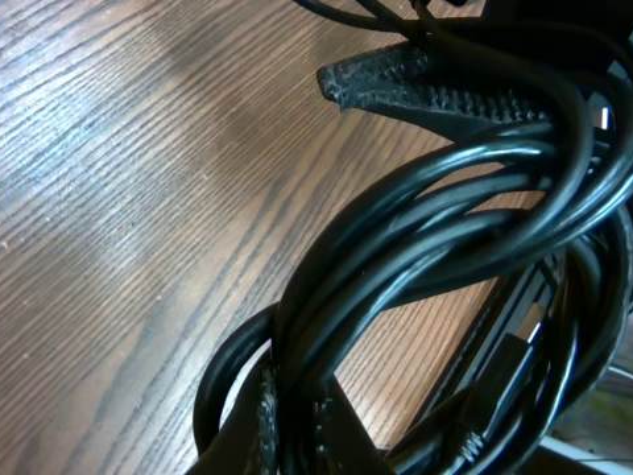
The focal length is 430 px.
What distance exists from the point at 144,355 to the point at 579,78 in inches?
8.57

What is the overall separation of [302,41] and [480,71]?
151 mm

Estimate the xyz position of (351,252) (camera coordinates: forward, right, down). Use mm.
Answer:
(95, 8, 3)

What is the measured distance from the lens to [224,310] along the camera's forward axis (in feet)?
0.792

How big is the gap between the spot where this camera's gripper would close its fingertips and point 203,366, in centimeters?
15.7

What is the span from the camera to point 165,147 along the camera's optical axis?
0.222 metres

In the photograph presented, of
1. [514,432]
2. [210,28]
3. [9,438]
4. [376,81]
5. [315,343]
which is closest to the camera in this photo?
[315,343]

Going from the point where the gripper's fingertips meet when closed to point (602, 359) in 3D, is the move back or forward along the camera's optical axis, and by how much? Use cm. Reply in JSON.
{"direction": "forward", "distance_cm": 2.2}

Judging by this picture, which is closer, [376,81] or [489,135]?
[489,135]

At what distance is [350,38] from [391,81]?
6.05 inches

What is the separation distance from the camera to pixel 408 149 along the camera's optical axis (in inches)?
12.45

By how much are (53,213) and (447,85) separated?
0.589 ft

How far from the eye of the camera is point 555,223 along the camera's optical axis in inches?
3.88

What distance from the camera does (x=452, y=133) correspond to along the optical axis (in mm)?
151

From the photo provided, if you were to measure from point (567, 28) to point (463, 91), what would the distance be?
0.035 meters

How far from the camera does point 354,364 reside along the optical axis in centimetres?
29.3

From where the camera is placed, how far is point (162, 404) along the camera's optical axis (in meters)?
0.224

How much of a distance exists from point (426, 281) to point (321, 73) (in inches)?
3.42

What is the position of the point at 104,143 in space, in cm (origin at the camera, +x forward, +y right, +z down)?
(20.6, -10.4, -4.6)

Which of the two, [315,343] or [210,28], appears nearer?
[315,343]

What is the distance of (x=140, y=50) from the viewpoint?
0.701ft

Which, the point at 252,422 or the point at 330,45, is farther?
the point at 330,45

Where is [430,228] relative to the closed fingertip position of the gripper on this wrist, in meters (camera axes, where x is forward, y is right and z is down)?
(0.002, 0.030, -0.036)

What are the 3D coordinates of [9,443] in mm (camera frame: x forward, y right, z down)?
(187, -139, 93)

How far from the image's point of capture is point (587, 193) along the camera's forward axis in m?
0.100

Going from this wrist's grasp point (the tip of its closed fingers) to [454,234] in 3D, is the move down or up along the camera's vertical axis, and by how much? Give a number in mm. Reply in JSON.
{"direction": "up", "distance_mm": 35}

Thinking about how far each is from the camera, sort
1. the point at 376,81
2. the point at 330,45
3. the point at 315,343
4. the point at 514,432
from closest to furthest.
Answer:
1. the point at 315,343
2. the point at 514,432
3. the point at 376,81
4. the point at 330,45
